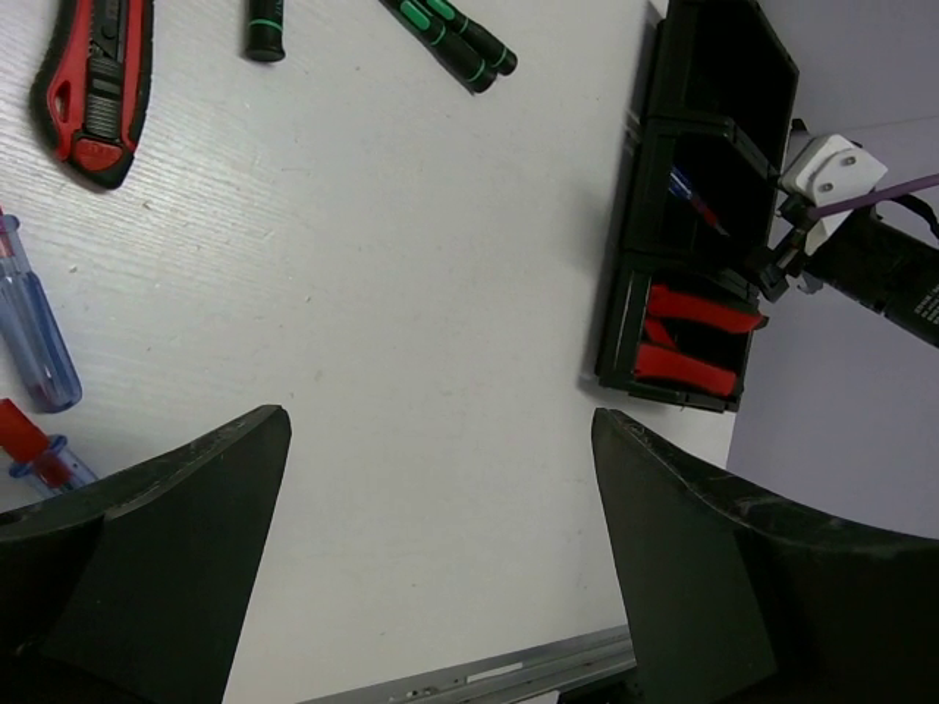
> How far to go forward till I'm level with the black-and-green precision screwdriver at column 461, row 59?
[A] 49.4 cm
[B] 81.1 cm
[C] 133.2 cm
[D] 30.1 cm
D
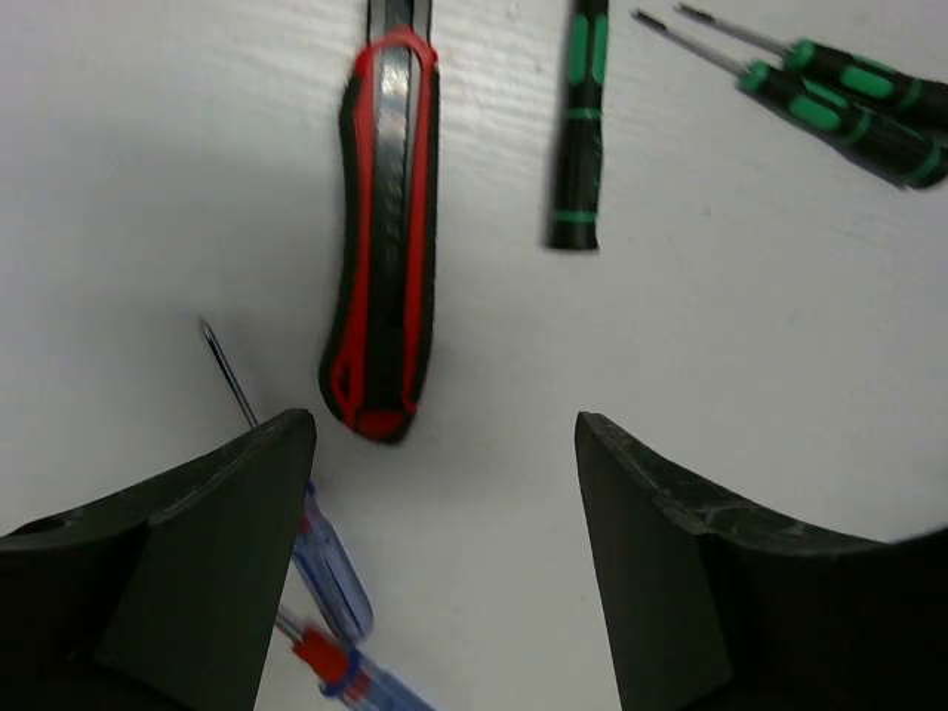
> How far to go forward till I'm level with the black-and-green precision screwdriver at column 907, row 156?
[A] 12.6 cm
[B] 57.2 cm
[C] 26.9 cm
A
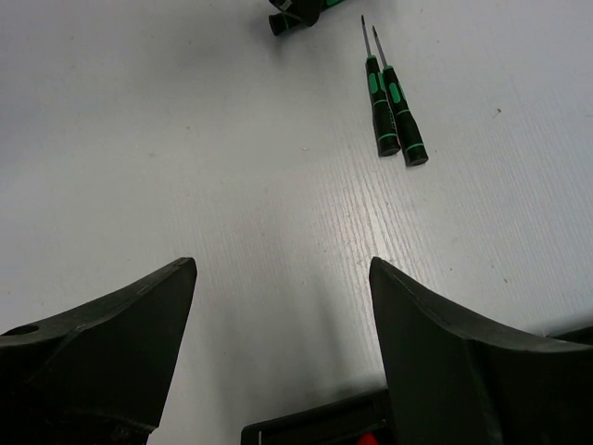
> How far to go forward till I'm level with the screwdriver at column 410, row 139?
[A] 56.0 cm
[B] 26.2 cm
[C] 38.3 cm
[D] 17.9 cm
D
